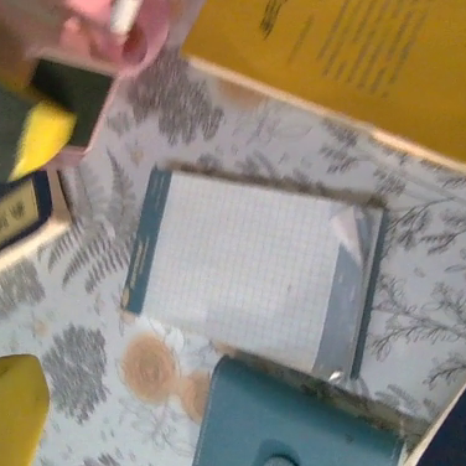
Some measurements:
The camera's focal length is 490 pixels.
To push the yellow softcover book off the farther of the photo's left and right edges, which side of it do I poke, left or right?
right
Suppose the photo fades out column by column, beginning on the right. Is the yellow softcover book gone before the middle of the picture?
yes
